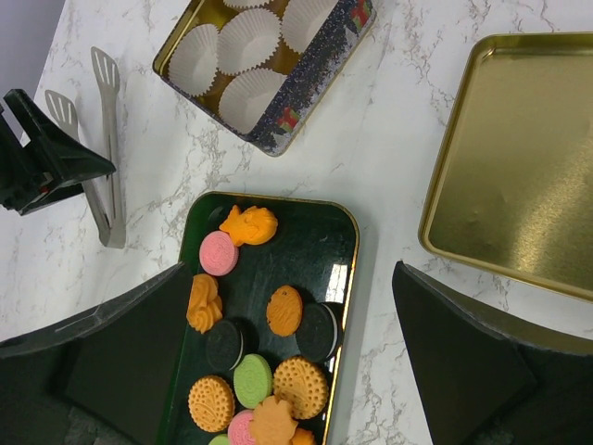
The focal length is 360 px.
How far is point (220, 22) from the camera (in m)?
0.39
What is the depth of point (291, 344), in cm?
31.3
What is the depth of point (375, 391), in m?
0.28
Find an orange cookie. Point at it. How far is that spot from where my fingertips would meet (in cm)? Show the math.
Where the fingertips would meet: at (290, 274), depth ≈ 14.9 cm
Orange cookie: at (284, 306), depth ≈ 30.6 cm
Ahead = object depth − fingertip depth = 30.6 − 14.9 = 15.7 cm
Right of the fingertips ≈ -0.7 cm
Down from the fingertips ≈ 4.9 cm
Straight-line distance = √(ahead² + right² + down²) = √(15.7² + (-0.7)² + 4.9²) = 16.5 cm
